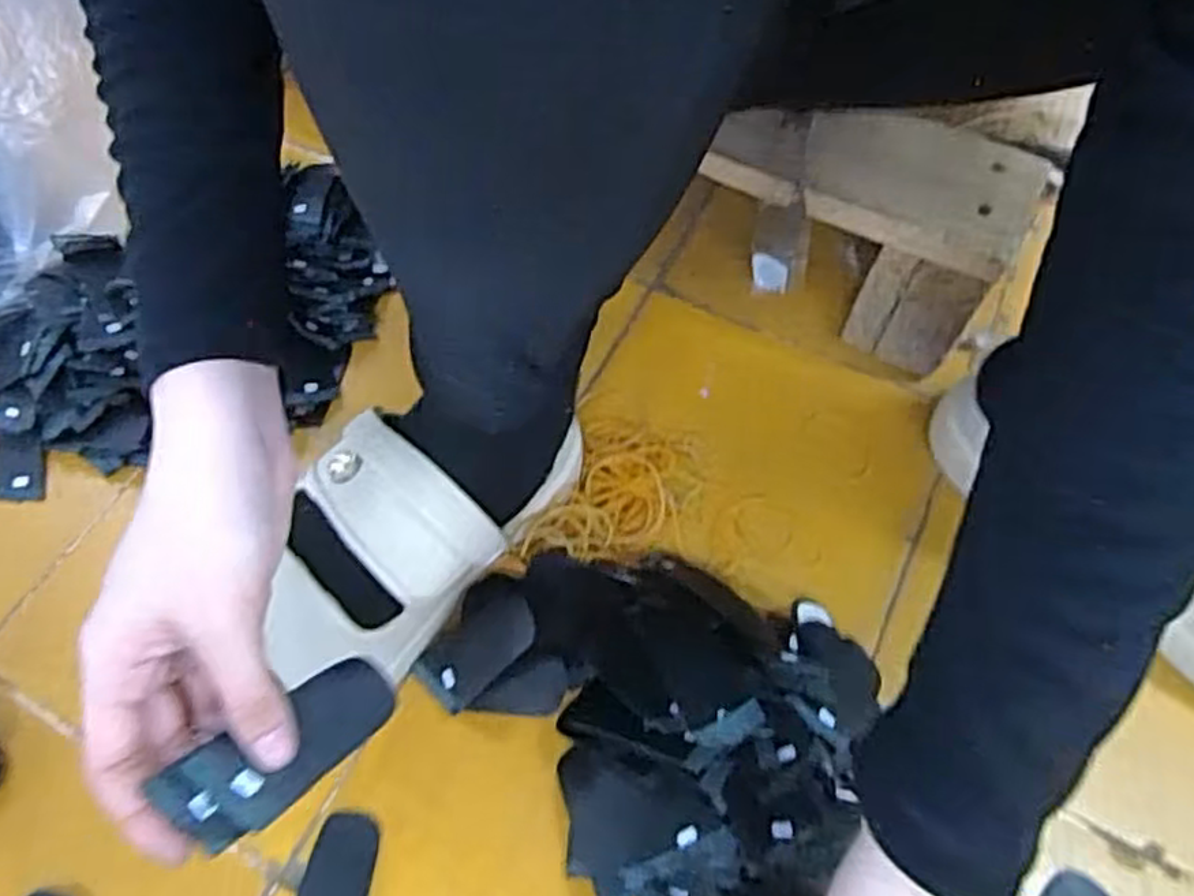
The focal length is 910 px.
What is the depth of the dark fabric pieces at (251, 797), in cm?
32.0
